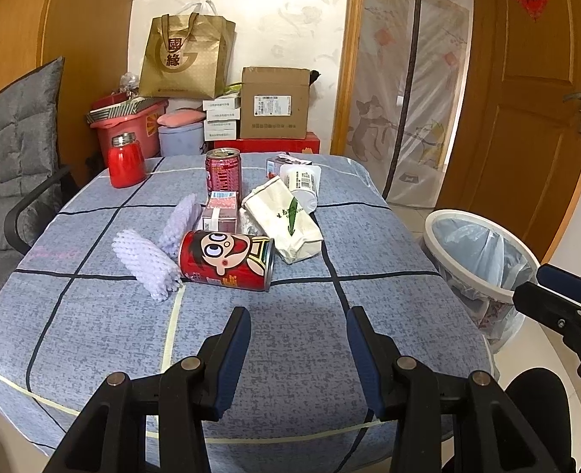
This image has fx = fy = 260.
Find the distance between the spot at 378,374 and the spot at 348,166. Report lengths in mm.
568
does the camera sit more than 80 mm from the spot at 121,312
yes
Would you say the spot at 223,275 sits under 380 mm away from the camera?
yes
For this photo, is the spot at 180,47 or the spot at 413,123 closer to the camera?
spot at 180,47
hey which is further back, the spot at 378,374 or the spot at 348,166
spot at 348,166
